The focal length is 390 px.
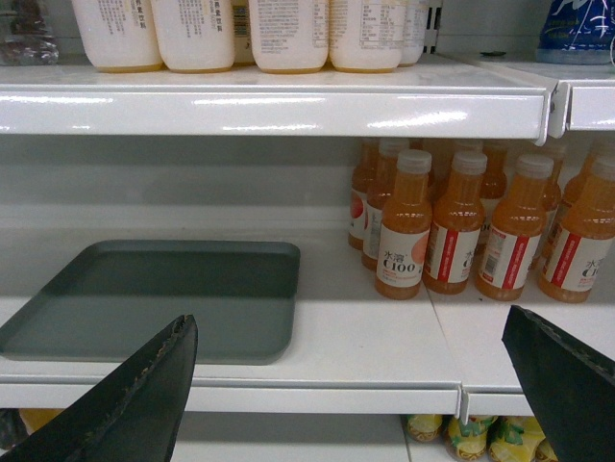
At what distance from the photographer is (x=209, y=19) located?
309 millimetres

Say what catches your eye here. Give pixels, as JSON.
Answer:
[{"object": "tray", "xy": [183, 300]}]

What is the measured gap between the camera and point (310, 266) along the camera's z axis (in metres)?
0.592

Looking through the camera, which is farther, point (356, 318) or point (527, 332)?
point (356, 318)

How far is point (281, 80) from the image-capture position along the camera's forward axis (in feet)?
0.958

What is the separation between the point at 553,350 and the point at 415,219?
0.408 m

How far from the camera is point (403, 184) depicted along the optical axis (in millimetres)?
472

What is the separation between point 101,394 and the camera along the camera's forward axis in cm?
7.1

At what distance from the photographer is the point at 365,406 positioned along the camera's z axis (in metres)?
0.404

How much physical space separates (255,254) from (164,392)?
546mm

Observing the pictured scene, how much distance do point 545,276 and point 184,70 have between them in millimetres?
510

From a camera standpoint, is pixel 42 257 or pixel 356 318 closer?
pixel 356 318

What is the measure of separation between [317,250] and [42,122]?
0.417 meters

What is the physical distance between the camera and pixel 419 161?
1.499ft

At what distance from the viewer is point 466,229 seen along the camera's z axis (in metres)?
0.485

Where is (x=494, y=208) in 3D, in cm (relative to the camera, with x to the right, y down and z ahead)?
(24.1, -3.9, 51.5)

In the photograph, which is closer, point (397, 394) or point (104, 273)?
point (397, 394)

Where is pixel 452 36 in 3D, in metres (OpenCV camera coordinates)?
(0.203, -0.296, 0.566)
